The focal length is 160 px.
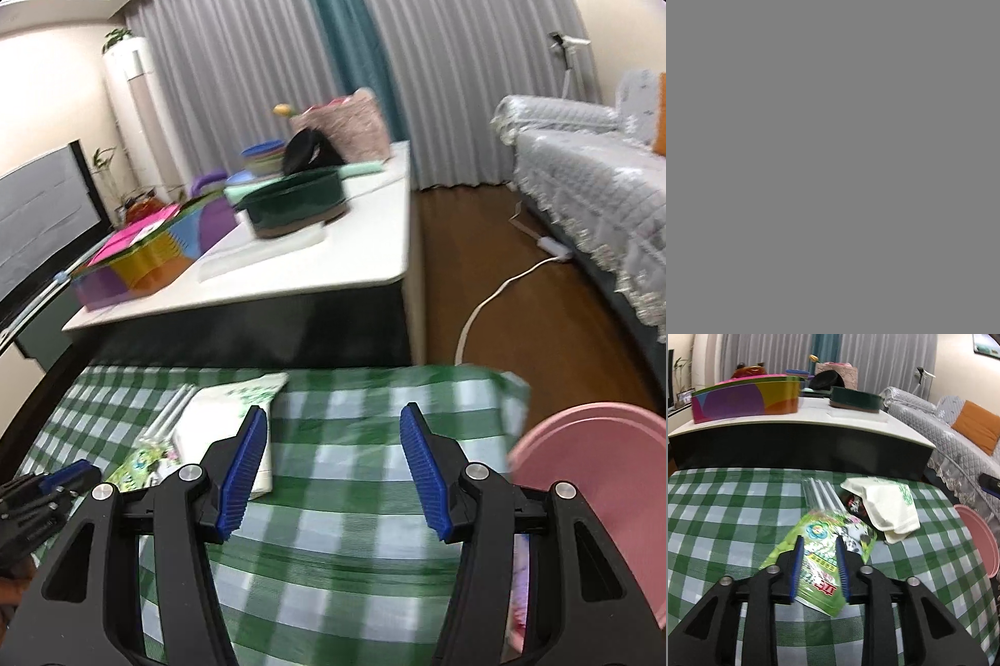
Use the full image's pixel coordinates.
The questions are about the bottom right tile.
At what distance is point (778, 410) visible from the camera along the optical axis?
23.5 centimetres

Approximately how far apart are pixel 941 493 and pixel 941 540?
0.165m

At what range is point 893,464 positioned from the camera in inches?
11.67

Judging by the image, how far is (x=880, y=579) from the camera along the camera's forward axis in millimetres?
69

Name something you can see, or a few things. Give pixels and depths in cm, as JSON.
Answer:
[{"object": "folded white bag", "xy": [892, 508], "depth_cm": 20.3}, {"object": "dark green tin", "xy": [856, 401], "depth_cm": 32.3}, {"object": "green checked tablecloth", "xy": [705, 525], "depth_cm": 16.4}, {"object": "dark wrapper", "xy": [856, 503], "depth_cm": 21.6}, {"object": "colourful box", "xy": [743, 401], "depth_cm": 20.6}, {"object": "green printed packet", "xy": [818, 564], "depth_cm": 15.5}]

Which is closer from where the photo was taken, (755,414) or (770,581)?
(770,581)

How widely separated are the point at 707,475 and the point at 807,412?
235mm

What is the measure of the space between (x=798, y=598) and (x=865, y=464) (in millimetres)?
249

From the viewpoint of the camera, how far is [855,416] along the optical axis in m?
0.283

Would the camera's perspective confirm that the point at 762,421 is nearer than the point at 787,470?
Yes

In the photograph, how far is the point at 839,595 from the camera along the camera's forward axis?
138mm

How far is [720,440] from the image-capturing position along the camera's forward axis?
0.216 metres

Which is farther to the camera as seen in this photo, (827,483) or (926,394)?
(926,394)

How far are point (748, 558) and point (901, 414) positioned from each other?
1488mm

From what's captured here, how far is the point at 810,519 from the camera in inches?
7.59

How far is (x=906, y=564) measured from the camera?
0.593 ft

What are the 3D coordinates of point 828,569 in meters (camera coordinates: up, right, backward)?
(-0.072, -0.005, -0.153)

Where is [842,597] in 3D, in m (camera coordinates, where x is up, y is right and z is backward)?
(-0.099, 0.010, -0.138)
